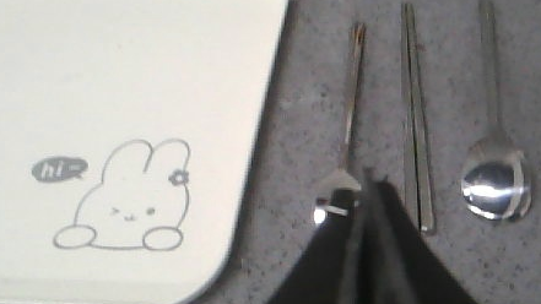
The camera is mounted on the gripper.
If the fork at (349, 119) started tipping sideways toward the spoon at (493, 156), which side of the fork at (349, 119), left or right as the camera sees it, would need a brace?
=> right
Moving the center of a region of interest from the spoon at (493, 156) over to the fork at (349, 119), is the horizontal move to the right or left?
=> left
